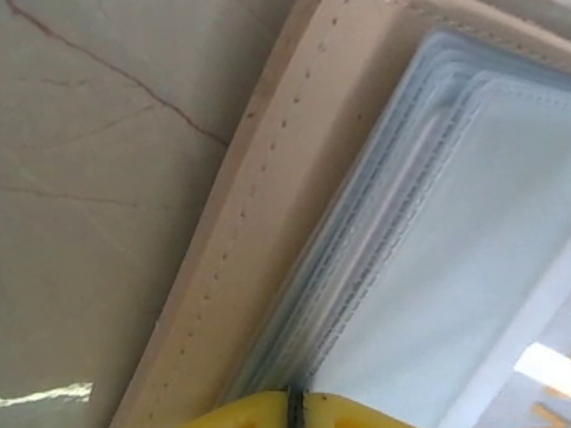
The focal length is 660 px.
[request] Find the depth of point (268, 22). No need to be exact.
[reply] 0.07 m
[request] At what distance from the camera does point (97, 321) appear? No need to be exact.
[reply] 0.08 m
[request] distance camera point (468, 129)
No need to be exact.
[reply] 0.08 m
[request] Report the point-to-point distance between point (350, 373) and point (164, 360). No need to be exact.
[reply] 0.03 m
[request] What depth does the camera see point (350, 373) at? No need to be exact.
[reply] 0.10 m
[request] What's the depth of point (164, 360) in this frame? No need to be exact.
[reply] 0.08 m
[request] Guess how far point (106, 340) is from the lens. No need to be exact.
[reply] 0.08 m
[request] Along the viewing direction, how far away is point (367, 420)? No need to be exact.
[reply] 0.08 m
